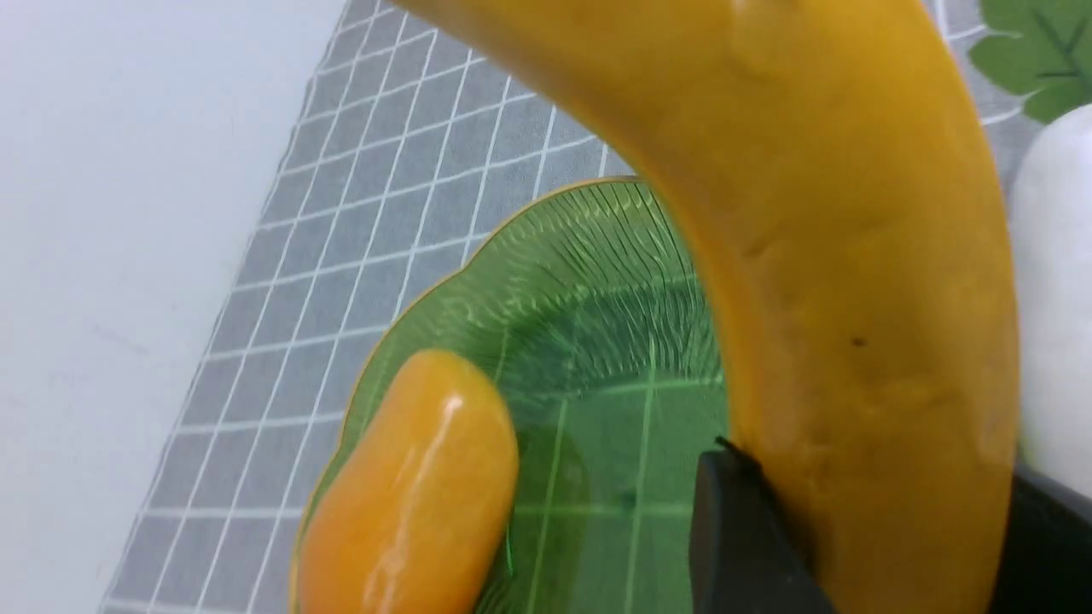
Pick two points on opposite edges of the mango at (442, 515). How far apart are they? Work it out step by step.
Real size ~ 6.8 cm
Endpoints: (341, 468), (499, 542)
Size in the image = sqrt((499 - 341)**2 + (542 - 468)**2) = 174 px
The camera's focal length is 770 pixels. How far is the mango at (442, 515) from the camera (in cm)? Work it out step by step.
Distance from the camera = focal length * real size / size in the image = 770 * 6.8 / 174 = 30.1 cm
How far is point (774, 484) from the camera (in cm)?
9.6
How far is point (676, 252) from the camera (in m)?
0.331
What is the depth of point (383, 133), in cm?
55.2
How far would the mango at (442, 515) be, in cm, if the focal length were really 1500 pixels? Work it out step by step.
Distance from the camera = focal length * real size / size in the image = 1500 * 6.8 / 174 = 58.6 cm
